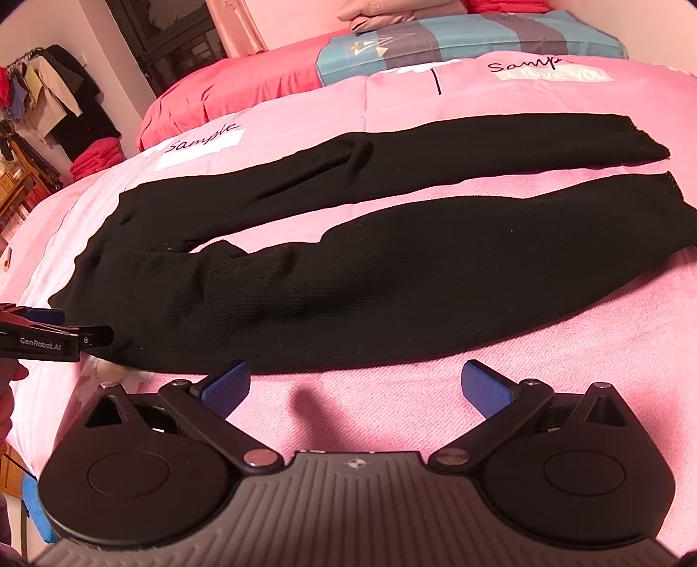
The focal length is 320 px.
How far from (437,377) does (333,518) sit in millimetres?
125

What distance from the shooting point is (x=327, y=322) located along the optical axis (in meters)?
0.184

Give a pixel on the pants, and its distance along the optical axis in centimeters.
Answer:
(392, 271), 17.6 centimeters

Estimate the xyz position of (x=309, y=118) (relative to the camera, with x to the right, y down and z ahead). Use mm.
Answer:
(-69, -239, 427)

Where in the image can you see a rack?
[47,100]

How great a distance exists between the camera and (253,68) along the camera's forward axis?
958 millimetres

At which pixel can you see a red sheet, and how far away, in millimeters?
(244, 91), 865 millimeters

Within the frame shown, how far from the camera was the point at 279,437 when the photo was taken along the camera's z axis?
157 millimetres

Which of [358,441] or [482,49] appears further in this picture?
[482,49]

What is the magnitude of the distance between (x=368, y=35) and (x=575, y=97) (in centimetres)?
85.4

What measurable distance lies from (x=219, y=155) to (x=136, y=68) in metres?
1.939

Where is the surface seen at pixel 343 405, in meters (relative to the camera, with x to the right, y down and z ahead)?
(-0.007, 0.064, 0.161)

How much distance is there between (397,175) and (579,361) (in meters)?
0.210

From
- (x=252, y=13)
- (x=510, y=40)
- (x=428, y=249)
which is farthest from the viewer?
(x=252, y=13)

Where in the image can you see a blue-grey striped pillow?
(471, 47)

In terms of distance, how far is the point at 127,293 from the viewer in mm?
258

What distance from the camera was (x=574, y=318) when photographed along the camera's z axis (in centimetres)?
15.3

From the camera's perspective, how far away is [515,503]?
0.133 ft

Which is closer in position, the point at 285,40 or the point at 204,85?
the point at 204,85

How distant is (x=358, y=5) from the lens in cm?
87.0

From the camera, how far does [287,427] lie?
0.160 m
